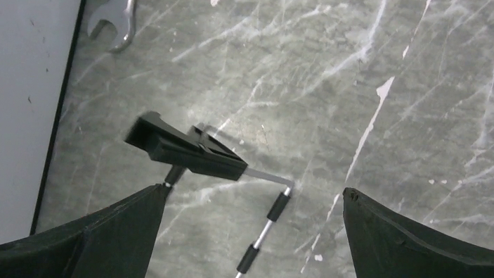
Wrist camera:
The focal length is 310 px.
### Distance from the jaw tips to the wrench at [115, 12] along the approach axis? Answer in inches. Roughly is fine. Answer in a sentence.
The forward distance from the fingertips along the approach axis to the wrench at [115, 12] is 8 in.

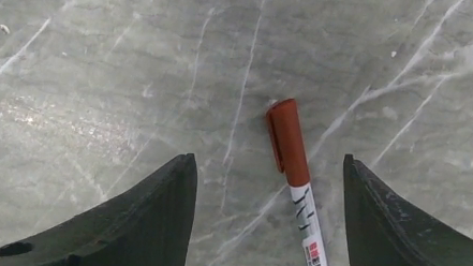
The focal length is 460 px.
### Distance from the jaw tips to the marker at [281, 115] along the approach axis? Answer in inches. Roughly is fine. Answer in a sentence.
The forward distance from the fingertips along the approach axis to the marker at [281, 115] is 2 in.

